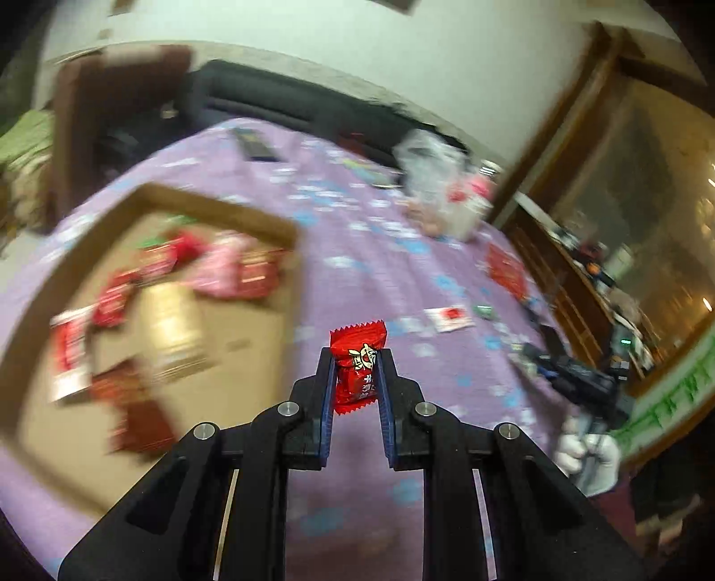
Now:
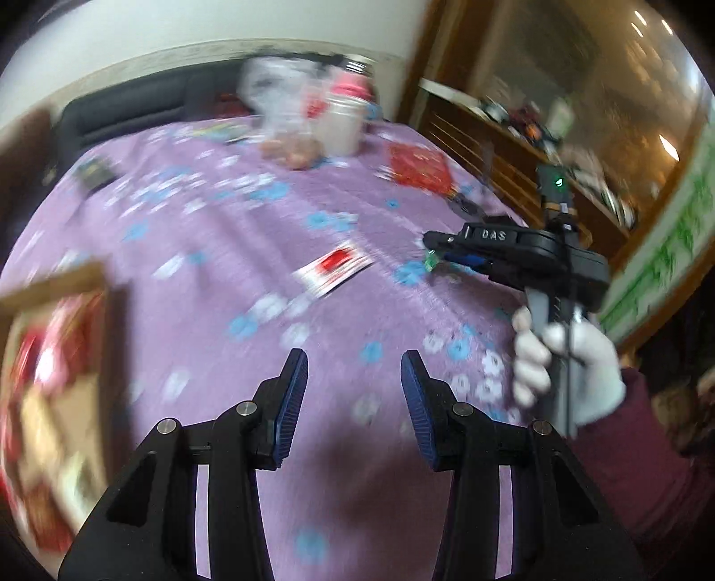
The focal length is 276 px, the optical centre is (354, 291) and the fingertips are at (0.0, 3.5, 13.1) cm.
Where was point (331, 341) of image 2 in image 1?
[444, 363]
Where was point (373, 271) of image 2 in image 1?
[473, 331]
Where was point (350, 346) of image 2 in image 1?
[453, 370]
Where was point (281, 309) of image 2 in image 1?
[417, 329]
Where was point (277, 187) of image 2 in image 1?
[419, 244]
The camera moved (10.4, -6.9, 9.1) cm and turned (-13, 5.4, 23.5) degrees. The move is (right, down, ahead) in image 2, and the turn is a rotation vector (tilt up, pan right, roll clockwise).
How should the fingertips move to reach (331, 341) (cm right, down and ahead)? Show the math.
Same point in image 1: (444, 363)
Lens distortion: too large to triangulate
Depth ≈ 22.0 cm
Right of the camera = (x − centre x) × depth / focal length = (331 − 354) × 22.0 / 276 = -1.8 cm
Down from the camera = (y − centre y) × depth / focal length = (341 − 291) × 22.0 / 276 = 4.0 cm
From the fingertips = (right, down, depth) − fingertips = (-1.8, 4.0, 22.0) − (0.0, 3.5, 13.1) = (-1.8, 0.5, 8.9) cm
Between the fingers? no
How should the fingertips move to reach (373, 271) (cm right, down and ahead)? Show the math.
Same point in image 1: (473, 331)
Lens distortion: too large to triangulate
Depth ≈ 27.8 cm
Right of the camera = (x − centre x) × depth / focal length = (373 − 354) × 27.8 / 276 = 1.9 cm
Down from the camera = (y − centre y) × depth / focal length = (271 − 291) × 27.8 / 276 = -2.0 cm
From the fingertips = (right, down, depth) − fingertips = (1.9, -2.0, 27.8) − (0.0, 3.5, 13.1) = (1.9, -5.5, 14.7) cm
Between the fingers? no
